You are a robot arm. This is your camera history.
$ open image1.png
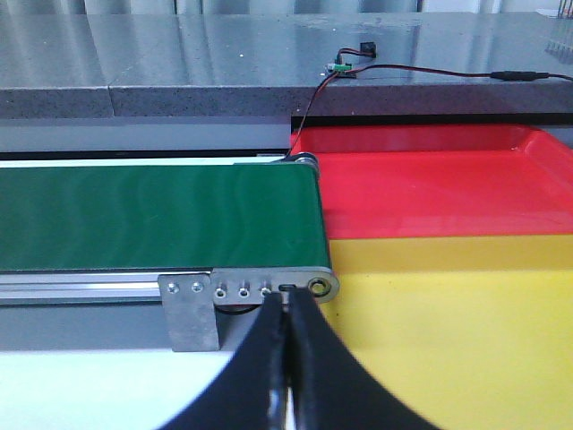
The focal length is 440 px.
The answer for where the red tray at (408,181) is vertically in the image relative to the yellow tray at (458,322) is up.
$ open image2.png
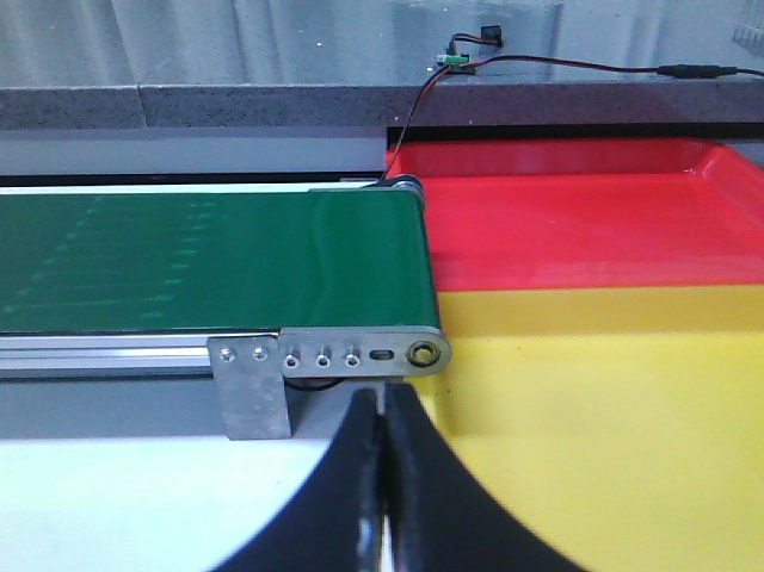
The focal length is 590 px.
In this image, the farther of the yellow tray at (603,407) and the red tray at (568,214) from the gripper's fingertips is the red tray.
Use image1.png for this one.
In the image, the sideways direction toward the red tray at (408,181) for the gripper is right.
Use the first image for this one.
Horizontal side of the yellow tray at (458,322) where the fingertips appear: left
